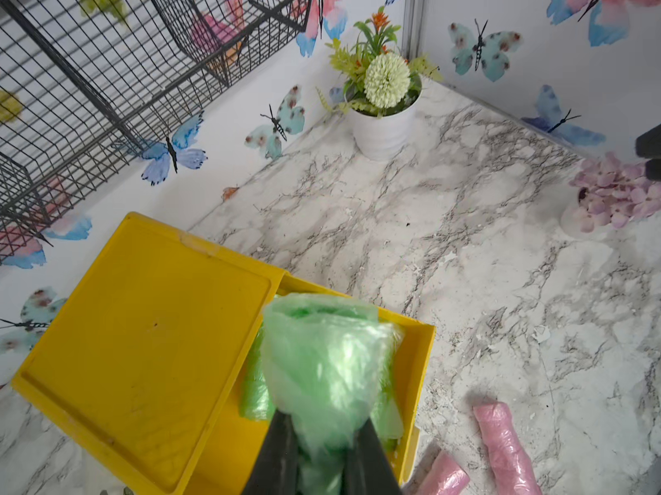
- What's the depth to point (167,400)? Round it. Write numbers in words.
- twenty-one centimetres
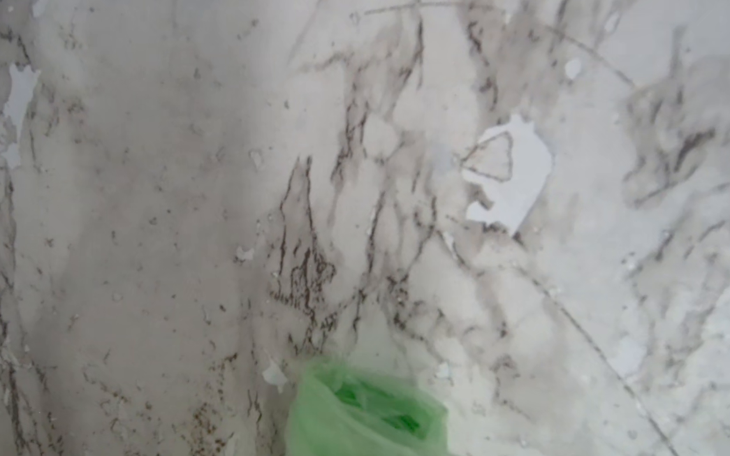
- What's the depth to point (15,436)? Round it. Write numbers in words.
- sixteen centimetres
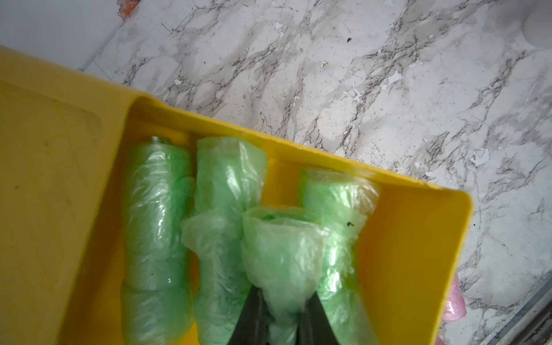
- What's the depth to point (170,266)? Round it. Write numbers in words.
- eleven centimetres
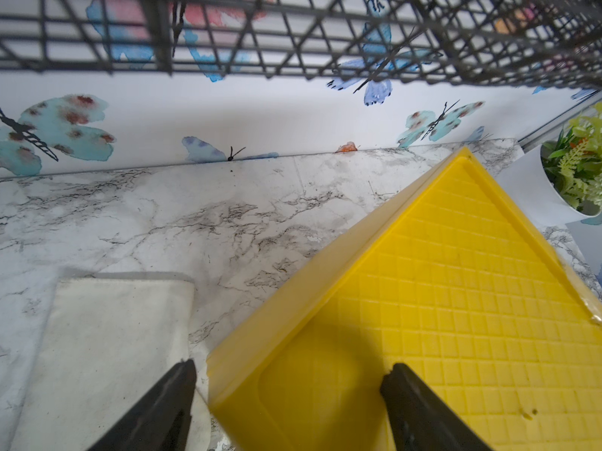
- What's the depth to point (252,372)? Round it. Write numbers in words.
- eight centimetres
